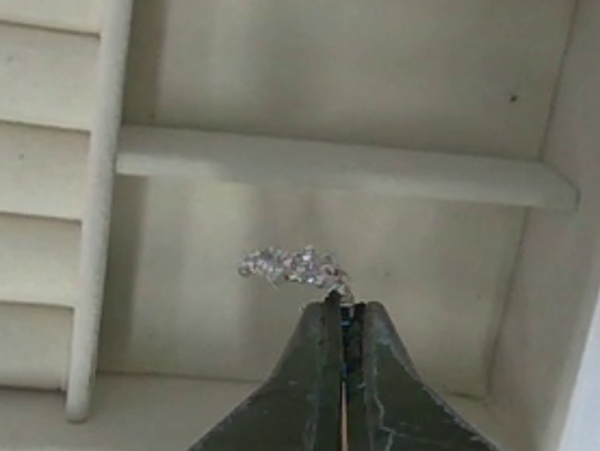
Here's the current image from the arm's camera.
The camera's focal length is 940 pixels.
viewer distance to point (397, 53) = 165 mm
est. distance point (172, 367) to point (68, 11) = 66 mm
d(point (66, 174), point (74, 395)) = 37 mm
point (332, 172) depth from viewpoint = 159 mm
